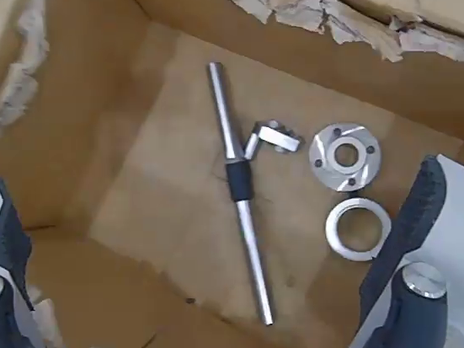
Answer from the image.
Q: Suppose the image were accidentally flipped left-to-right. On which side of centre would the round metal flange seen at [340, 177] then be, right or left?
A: left
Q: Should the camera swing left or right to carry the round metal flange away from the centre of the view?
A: left
